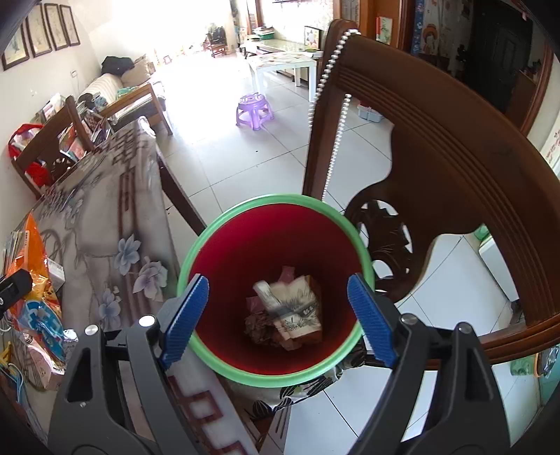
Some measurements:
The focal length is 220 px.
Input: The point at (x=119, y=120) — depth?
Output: Along the camera's viewing axis, the point at (x=119, y=120) is 56.7 in out.
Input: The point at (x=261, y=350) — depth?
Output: Along the camera's viewing axis, the point at (x=261, y=350) is 13.4 in out.
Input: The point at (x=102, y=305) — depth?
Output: Along the camera's viewing axis, the point at (x=102, y=305) is 8.4 in out.
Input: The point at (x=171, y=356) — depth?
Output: Along the camera's viewing axis, the point at (x=171, y=356) is 2.4 in out.
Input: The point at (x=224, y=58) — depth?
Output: Along the camera's viewing axis, the point at (x=224, y=58) is 130.8 in out.
